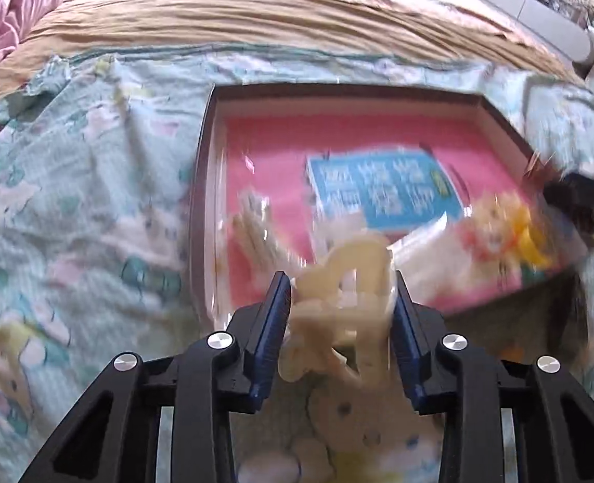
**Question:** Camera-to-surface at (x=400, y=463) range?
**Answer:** Roughly 137 mm.

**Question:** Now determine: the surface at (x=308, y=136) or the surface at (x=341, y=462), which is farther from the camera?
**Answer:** The surface at (x=308, y=136).

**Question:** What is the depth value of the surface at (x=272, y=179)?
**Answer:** Roughly 246 mm.

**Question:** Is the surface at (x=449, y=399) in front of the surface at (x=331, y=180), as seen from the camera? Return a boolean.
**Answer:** True

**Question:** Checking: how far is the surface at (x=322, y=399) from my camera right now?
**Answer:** Roughly 161 mm.

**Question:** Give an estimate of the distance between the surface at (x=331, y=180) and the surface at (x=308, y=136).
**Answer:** Roughly 60 mm.

